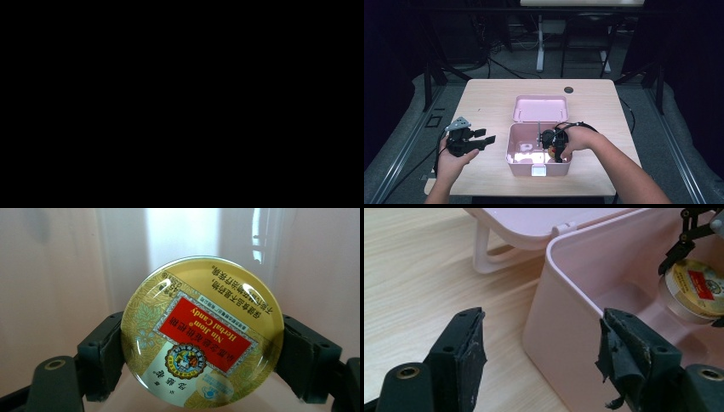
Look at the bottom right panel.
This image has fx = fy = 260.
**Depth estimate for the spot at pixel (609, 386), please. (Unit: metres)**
Looks like 0.18 metres.

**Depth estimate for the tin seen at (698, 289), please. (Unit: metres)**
Looks like 0.27 metres.

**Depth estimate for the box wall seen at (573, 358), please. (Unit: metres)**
Looks like 0.20 metres.

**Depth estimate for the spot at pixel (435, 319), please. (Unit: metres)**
Looks like 0.27 metres.

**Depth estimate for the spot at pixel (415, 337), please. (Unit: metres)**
Looks like 0.25 metres.

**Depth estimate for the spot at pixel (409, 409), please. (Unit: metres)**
Looks like 0.05 metres.

